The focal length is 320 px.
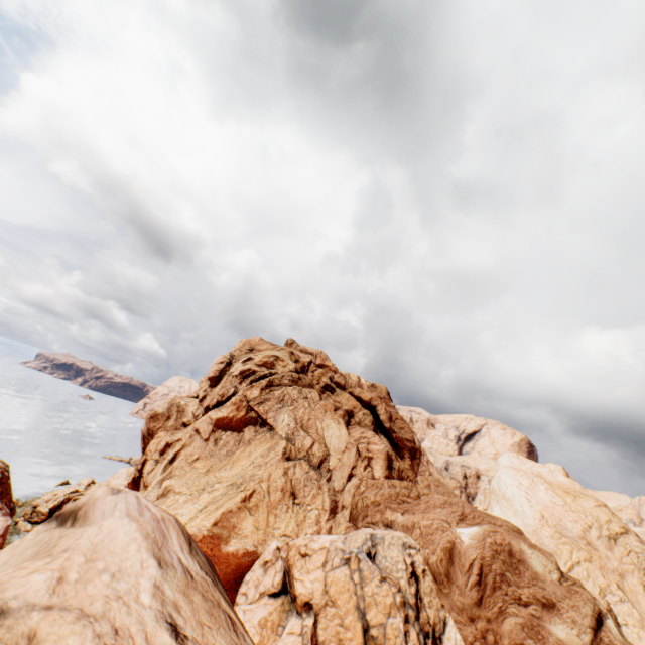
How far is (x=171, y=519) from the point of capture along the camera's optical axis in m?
2.93

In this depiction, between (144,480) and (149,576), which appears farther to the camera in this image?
(144,480)

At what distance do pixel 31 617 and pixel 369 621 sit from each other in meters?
24.8

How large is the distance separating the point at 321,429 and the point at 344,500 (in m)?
7.12

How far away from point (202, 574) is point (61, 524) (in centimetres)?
139

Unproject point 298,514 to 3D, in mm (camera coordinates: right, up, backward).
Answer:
(-2088, -16929, -28438)

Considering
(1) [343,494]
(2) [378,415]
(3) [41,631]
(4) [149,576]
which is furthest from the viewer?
(2) [378,415]

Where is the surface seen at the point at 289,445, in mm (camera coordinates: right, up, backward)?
(-3294, -12417, -32438)

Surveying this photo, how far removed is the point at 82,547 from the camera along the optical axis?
7.56 feet

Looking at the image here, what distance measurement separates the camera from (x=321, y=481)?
103 ft

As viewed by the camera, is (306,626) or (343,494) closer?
(306,626)

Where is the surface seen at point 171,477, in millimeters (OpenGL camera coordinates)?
(-14038, -14413, -30047)

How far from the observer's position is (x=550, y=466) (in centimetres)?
3666

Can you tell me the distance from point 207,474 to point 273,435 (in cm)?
710

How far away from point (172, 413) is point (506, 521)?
43118 millimetres

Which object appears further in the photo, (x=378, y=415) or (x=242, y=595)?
(x=378, y=415)

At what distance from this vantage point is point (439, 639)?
65.8 feet

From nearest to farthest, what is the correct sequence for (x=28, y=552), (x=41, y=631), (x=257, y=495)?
1. (x=41, y=631)
2. (x=28, y=552)
3. (x=257, y=495)

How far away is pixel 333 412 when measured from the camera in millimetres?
37656

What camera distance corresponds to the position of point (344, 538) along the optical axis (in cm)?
2455

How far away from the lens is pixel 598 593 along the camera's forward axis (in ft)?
80.4

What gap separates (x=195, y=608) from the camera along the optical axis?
2205 mm

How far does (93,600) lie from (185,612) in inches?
22.4
